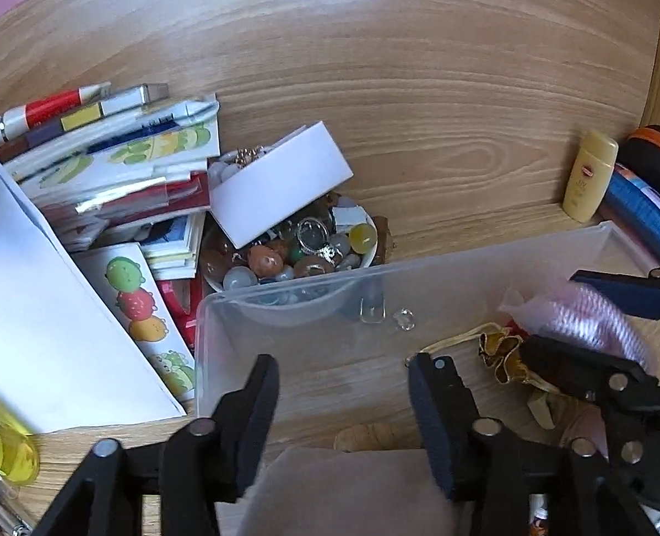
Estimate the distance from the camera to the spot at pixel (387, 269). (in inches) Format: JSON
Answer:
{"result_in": 6.0}
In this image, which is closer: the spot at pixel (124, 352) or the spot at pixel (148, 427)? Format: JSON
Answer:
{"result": "spot at pixel (124, 352)"}
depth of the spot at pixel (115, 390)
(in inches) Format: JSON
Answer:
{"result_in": 5.8}
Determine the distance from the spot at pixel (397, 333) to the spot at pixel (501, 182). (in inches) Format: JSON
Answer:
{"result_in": 7.7}
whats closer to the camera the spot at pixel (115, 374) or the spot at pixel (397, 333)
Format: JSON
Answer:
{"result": "spot at pixel (115, 374)"}
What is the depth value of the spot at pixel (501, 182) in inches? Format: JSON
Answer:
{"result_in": 11.5}
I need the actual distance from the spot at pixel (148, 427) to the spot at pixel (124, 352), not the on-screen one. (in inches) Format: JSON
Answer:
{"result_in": 2.7}
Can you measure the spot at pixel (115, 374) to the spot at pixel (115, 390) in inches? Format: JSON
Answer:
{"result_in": 0.6}
